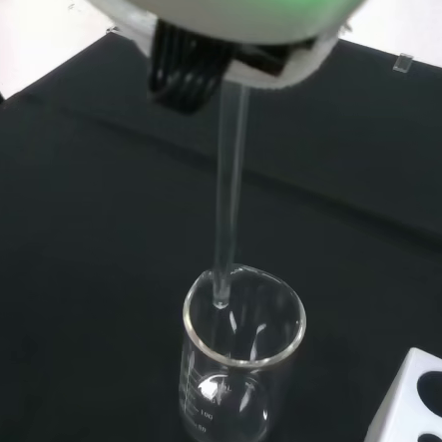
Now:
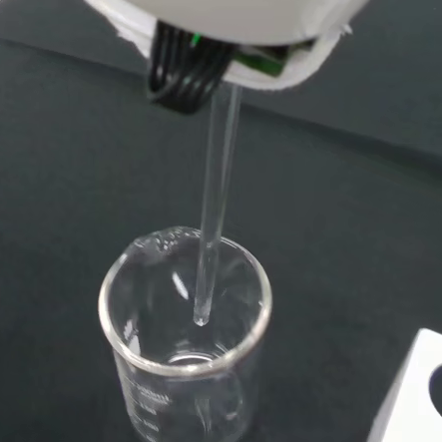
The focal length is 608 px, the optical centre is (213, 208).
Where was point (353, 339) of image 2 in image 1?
[352, 365]
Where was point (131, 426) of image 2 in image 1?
[181, 421]
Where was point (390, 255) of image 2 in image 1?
[380, 302]
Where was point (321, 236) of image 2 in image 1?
[325, 284]
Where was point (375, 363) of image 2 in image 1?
[369, 384]
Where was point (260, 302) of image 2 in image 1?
[298, 321]
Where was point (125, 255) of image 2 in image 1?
[198, 282]
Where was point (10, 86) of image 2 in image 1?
[65, 145]
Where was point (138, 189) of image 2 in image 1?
[176, 237]
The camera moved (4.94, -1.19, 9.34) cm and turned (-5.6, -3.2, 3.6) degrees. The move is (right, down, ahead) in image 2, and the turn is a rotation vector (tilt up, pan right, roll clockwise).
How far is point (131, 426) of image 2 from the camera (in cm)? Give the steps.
In image 1: (181, 421)
Lens distortion: small
Corrected for the turn = (181, 421) rotated by (5.6, 3.2, -3.6) degrees = (227, 357)
Disparity in x = 227 − 131 = 96 px
Pixels from centre = 227 − 213 = 14 px
Depth = (focal length × move right − pixels from centre × move ahead) / disparity = (608 × 4.94 − 14 × 9.34) / 96 = (3003.52 − 130.76) / 96 = 2872.76 / 96 = 29.9 cm
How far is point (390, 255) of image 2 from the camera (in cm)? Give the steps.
In image 1: (380, 302)
Lens distortion: small
Corrected for the turn = (380, 302) rotated by (5.6, 3.2, -3.6) degrees = (419, 231)
Disparity in x = 419 − 390 = 29 px
Pixels from centre = 419 − 213 = 206 px
Depth = (focal length × move right − pixels from centre × move ahead) / disparity = (608 × 4.94 − 206 × 9.34) / 29 = (3003.52 − 1924.04) / 29 = 1079.48 / 29 = 37.2 cm
